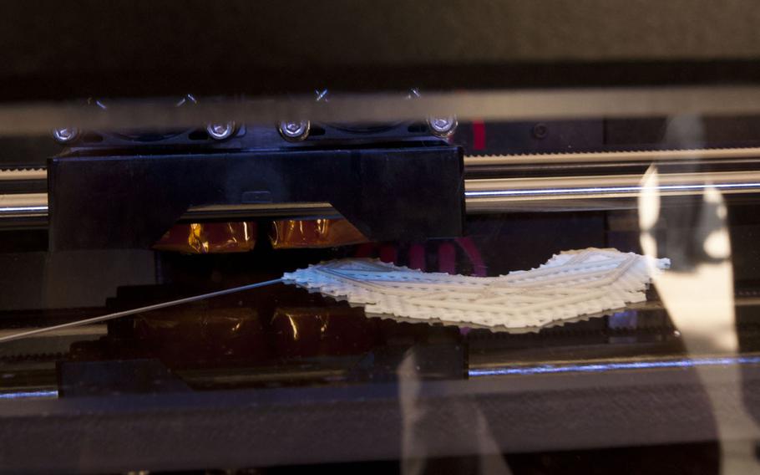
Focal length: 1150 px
The camera is separated from the white printed object at pixel (490, 295) by 22 cm.
Along its longest axis, the white printed object at pixel (490, 295) measures 8 cm.
